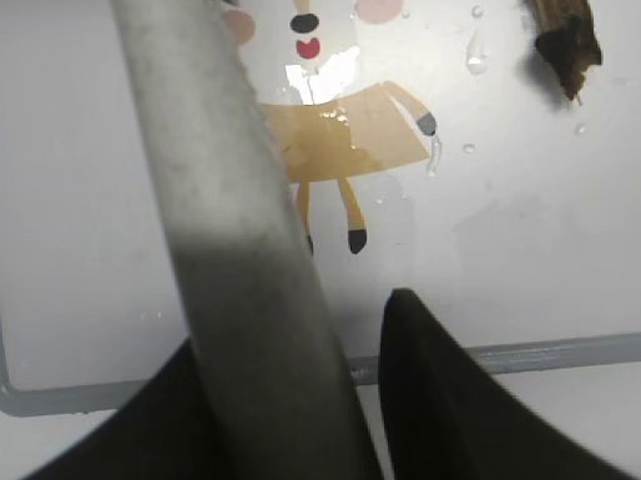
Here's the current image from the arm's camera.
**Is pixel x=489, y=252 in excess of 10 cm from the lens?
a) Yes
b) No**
a) Yes

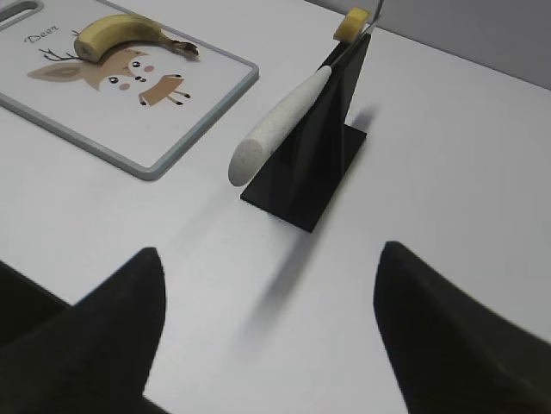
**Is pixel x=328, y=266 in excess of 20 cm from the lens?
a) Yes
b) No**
a) Yes

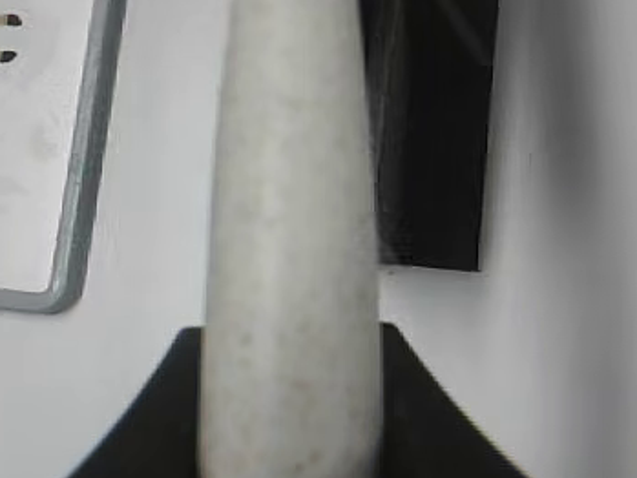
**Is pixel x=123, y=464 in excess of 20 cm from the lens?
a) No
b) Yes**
a) No

